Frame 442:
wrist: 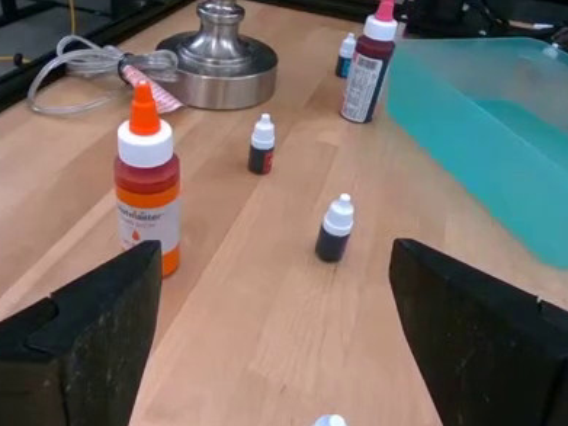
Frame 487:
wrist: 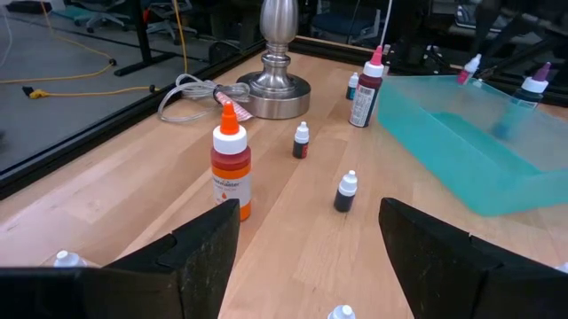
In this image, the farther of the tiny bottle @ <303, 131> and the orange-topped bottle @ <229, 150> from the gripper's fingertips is the tiny bottle.
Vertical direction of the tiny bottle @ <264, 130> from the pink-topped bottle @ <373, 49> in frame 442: down
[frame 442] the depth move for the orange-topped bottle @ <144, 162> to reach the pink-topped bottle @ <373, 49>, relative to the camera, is farther
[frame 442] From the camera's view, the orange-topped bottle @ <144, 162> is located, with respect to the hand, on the left.
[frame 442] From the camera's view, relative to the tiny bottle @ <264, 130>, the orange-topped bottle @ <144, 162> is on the left.
